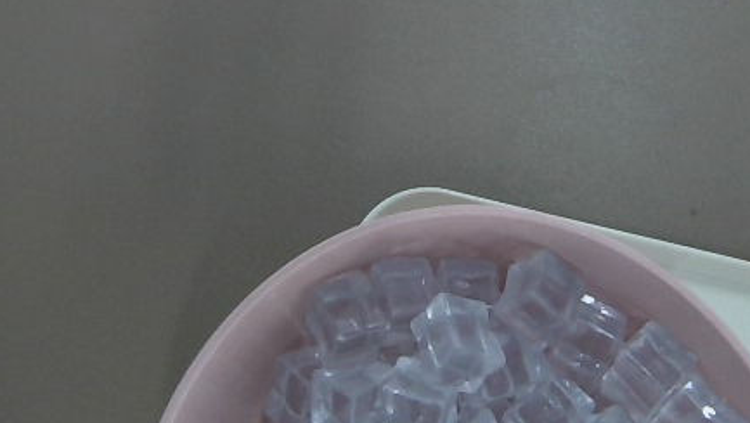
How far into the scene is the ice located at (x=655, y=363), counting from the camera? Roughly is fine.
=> About 27 centimeters
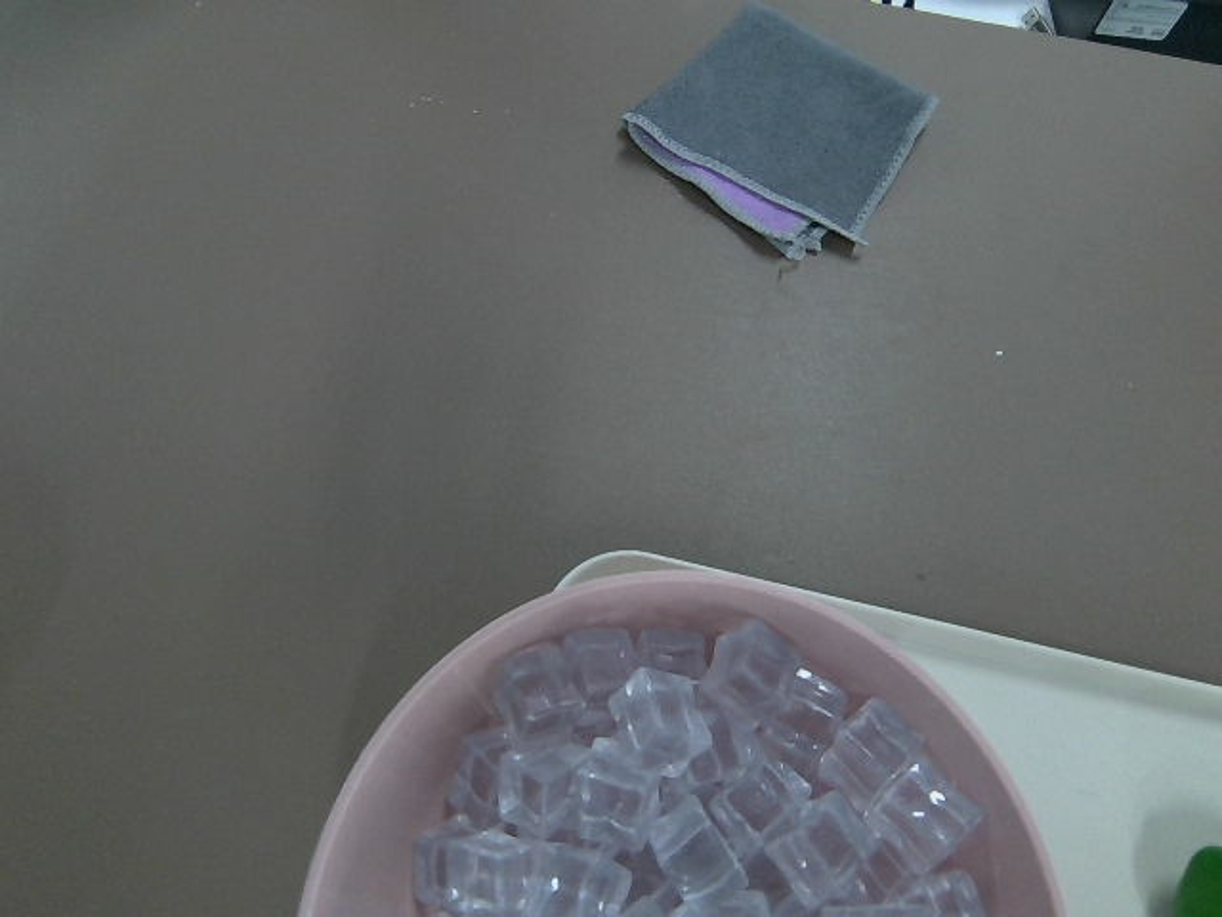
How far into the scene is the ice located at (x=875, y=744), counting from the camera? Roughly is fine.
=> About 27 centimeters
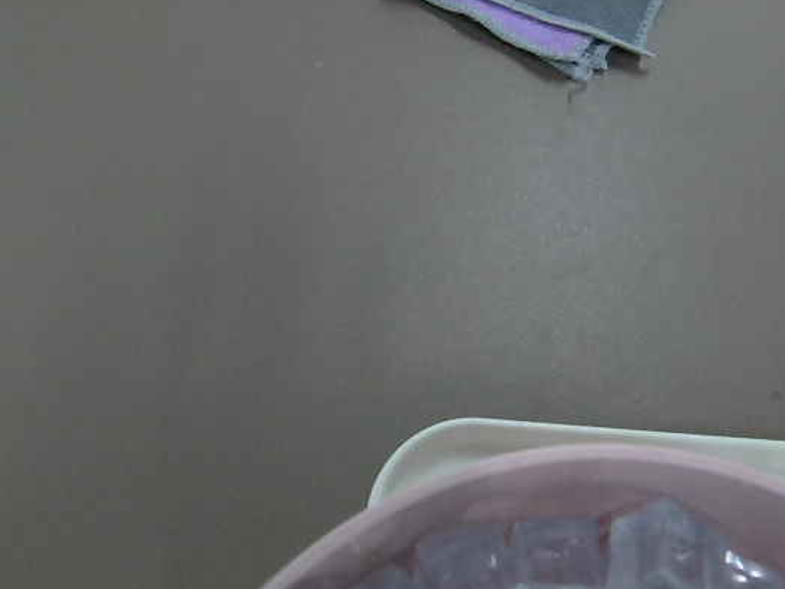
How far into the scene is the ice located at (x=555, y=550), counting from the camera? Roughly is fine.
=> About 17 centimeters
